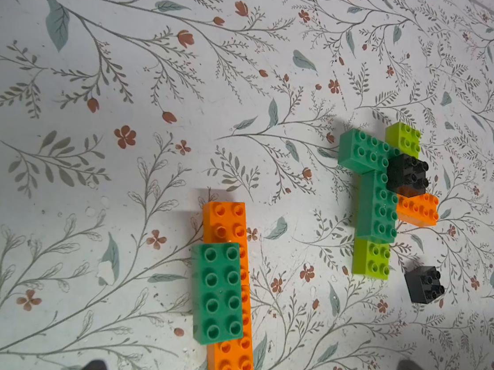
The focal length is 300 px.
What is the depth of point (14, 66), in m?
0.209
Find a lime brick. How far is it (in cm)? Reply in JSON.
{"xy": [401, 136], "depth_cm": 33.0}
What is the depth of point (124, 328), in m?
0.215
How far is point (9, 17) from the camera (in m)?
0.212
